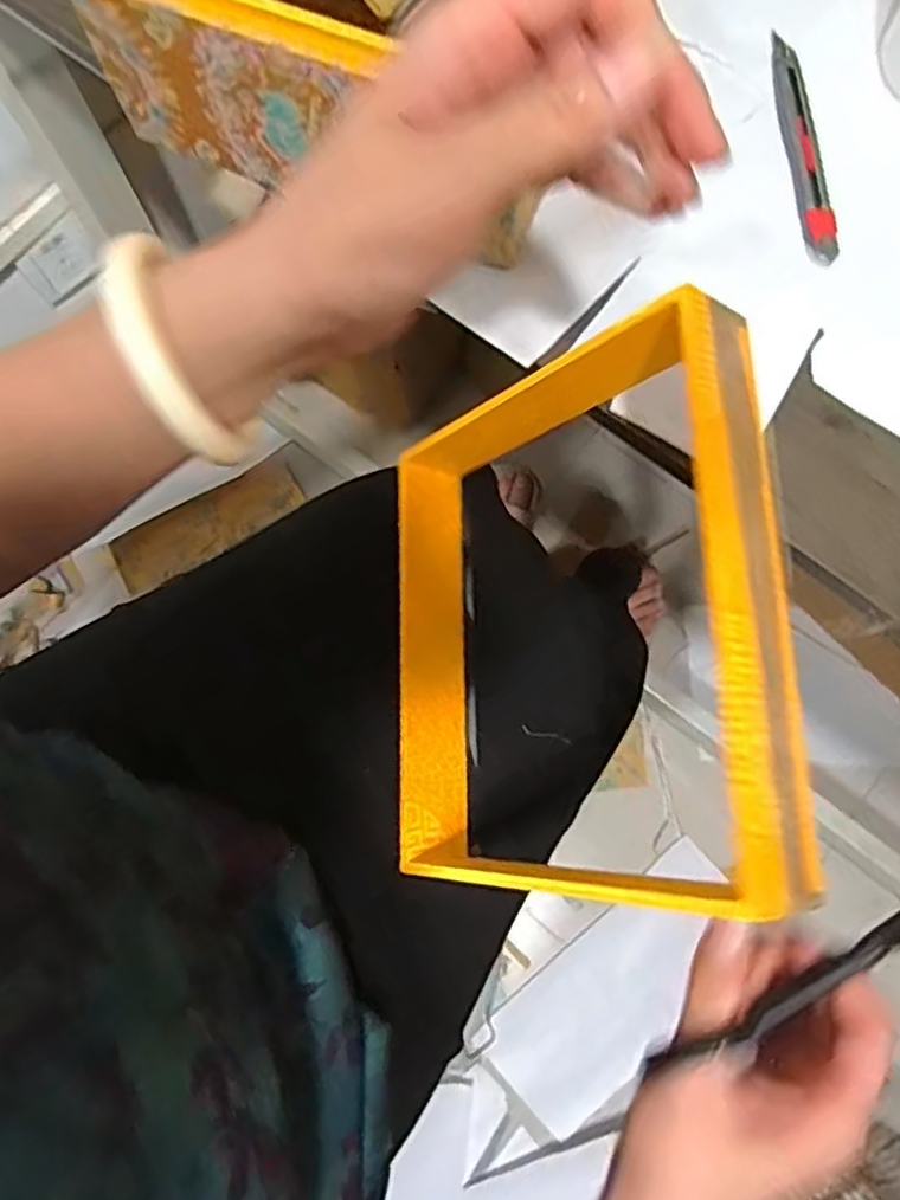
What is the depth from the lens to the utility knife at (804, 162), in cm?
43.1
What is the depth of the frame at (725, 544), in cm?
36.3
